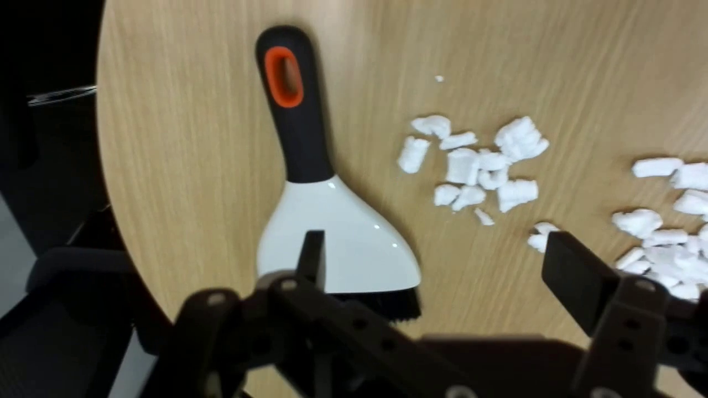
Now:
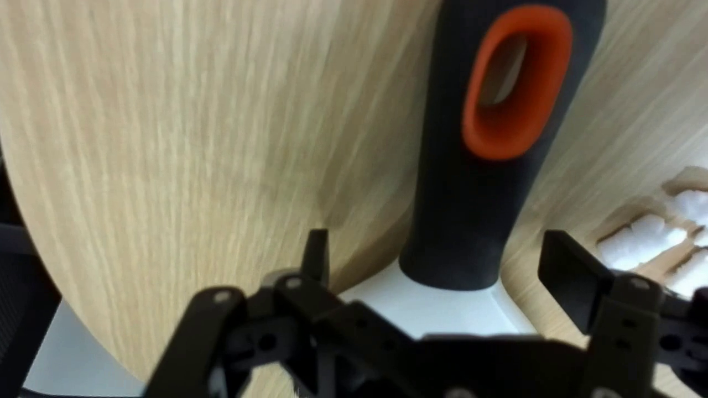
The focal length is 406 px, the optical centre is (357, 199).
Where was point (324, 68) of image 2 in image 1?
[228, 90]
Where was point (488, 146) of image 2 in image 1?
[286, 104]
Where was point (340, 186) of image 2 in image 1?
[255, 152]
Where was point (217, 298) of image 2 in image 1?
on the gripper
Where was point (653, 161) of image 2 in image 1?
[392, 107]
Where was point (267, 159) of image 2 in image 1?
[216, 143]
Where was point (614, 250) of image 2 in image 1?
[404, 163]
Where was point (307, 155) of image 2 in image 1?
[234, 136]
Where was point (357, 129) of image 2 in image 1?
[252, 117]
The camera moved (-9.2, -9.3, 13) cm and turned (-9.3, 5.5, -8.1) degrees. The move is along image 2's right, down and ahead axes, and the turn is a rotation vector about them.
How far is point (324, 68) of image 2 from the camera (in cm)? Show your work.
Same point in image 1: (228, 90)
Lens distortion: small
Corrected for the turn = (228, 90) rotated by (9.3, -5.5, 8.1) degrees = (197, -12)
Disparity in x = 197 − 324 = -127 px
Pixels from centre = 197 − 357 = -160 px
Depth = (focal length × move right − pixels from centre × move ahead) ÷ disparity = (406 × (-9.2) − (-160) × 13) ÷ (-127) = (-3735.2 − (-2080)) ÷ (-127) = -1655.2 ÷ (-127) = 13.0 cm
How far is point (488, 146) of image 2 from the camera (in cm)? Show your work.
Same point in image 1: (286, 104)
Lens distortion: small
Corrected for the turn = (286, 104) rotated by (9.3, -5.5, 8.1) degrees = (260, 15)
Disparity in x = 260 − 488 = -228 px
Pixels from centre = 260 − 357 = -97 px
Depth = (focal length × move right − pixels from centre × move ahead) ÷ disparity = (406 × (-9.2) − (-97) × 13) ÷ (-228) = (-3735.2 − (-1261)) ÷ (-228) = -2474.2 ÷ (-228) = 10.9 cm
